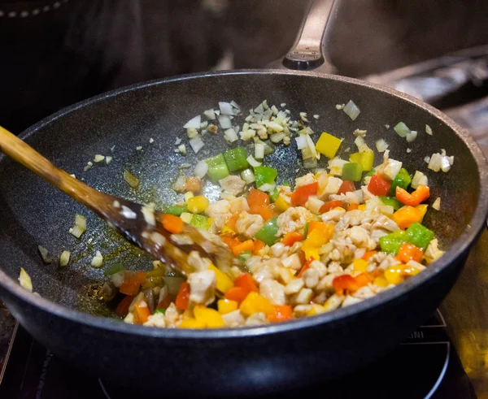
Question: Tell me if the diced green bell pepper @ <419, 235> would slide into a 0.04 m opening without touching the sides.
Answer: Yes.

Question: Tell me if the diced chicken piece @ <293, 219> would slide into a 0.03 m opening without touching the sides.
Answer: Yes.

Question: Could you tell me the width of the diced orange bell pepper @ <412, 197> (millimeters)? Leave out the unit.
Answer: 12

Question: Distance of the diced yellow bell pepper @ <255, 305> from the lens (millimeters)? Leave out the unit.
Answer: 398

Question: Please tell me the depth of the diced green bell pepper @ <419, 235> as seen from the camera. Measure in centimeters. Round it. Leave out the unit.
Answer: 44

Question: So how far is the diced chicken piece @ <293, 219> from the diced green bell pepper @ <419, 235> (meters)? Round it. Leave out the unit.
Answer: 0.09

